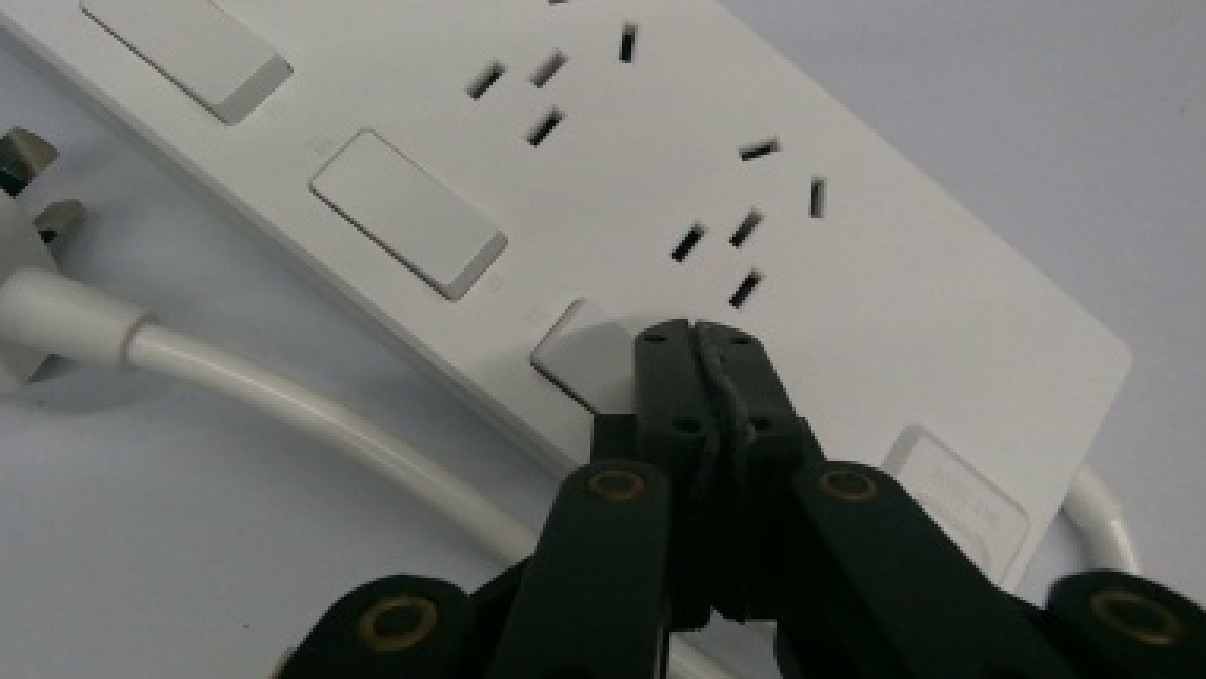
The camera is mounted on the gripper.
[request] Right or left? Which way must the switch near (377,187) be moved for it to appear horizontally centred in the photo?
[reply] Right.
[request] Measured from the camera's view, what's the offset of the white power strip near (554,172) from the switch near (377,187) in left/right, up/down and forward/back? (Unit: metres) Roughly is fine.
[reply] Right by 0.03 m, then up by 0.00 m, then forward by 0.01 m.
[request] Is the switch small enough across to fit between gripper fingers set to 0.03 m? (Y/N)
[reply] Y.
